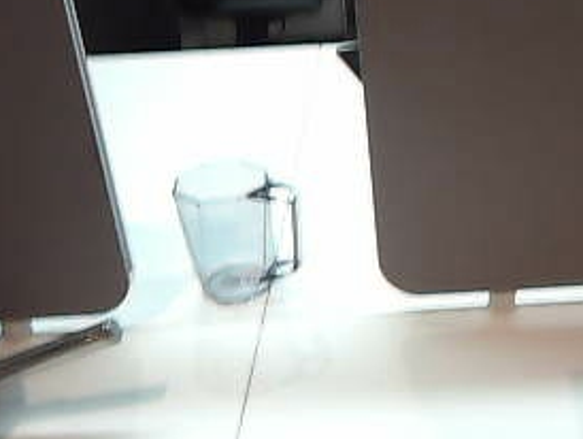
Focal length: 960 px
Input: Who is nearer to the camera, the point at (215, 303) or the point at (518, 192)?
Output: point at (518, 192)
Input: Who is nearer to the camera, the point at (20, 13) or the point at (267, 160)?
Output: point at (20, 13)
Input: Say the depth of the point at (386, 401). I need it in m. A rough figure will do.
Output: 0.71
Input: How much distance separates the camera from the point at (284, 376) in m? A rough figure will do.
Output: 0.76
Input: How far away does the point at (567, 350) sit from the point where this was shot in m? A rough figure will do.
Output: 0.74
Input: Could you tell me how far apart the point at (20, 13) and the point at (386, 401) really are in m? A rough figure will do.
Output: 0.37
